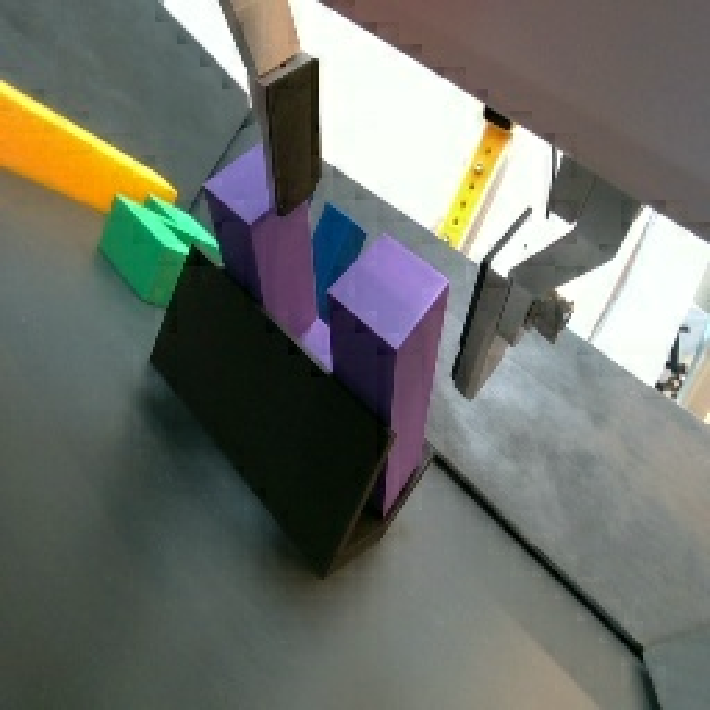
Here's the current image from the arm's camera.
Prompt: Can you tell how far the spot at (187,34) is from the camera in centimetres?
Response: 56.0 centimetres

Prompt: Does the spot at (292,59) lie beyond 30 centimetres of the camera? Reply YES or NO.
Response: NO

Prompt: The spot at (514,528) — depth in centimetres?
Response: 34.8 centimetres

